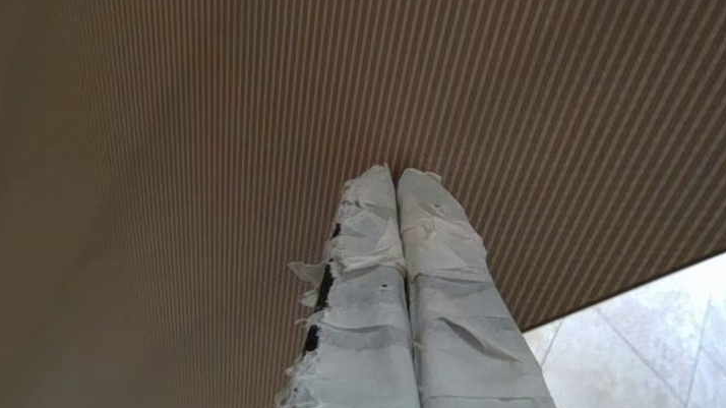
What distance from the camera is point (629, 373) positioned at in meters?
1.298

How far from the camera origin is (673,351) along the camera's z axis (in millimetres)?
1423

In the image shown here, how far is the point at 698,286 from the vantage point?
5.297 feet

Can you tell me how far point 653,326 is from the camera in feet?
4.668

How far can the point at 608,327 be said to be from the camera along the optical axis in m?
1.329

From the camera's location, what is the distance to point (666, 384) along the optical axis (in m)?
1.351
